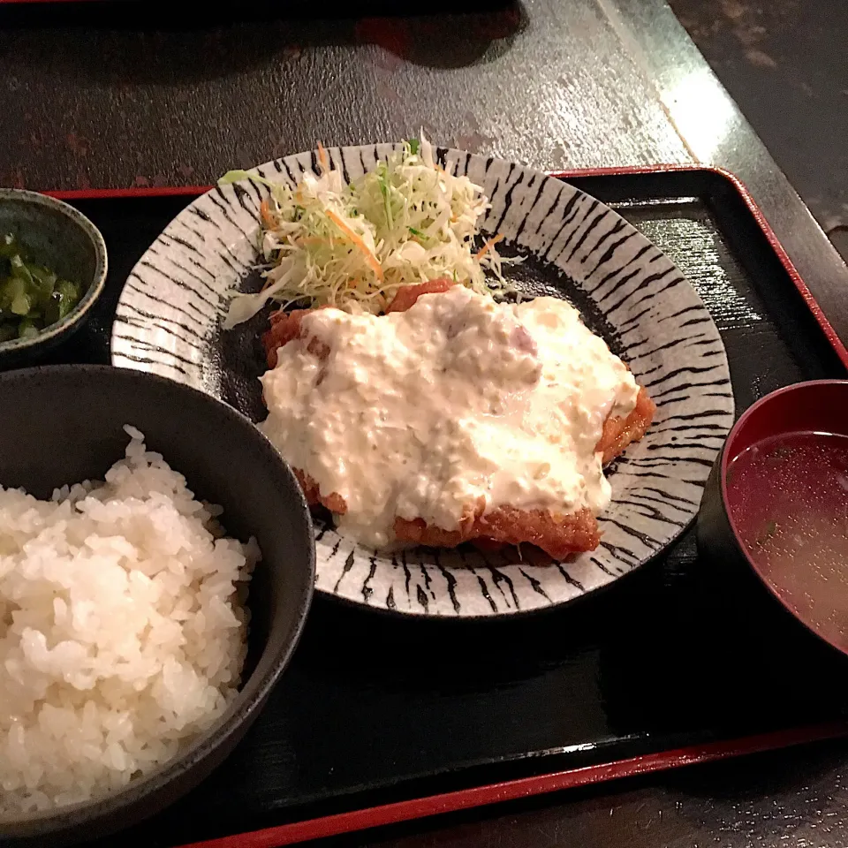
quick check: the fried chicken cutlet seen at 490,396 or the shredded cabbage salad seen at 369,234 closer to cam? fried chicken cutlet
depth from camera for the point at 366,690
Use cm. 40.9
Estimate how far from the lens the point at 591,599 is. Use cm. 42.8
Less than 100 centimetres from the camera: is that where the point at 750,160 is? yes
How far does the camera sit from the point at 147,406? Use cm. 38.1
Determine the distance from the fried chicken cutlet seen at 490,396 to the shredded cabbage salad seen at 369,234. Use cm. 11.7
